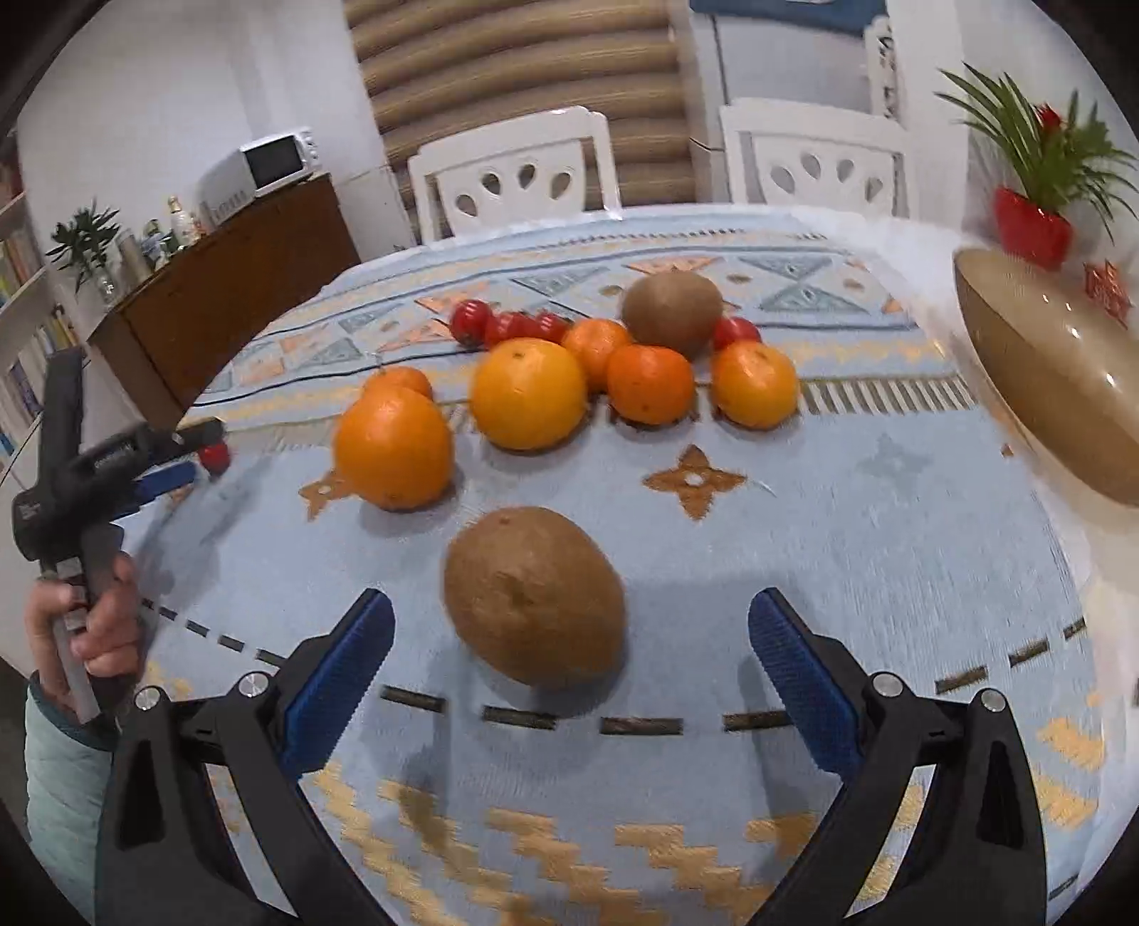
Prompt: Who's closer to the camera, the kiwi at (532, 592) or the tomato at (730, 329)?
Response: The kiwi sits closer.

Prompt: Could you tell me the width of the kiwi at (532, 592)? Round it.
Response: 0.05 m wide.

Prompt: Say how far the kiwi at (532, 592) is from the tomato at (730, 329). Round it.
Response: About 0.18 m.

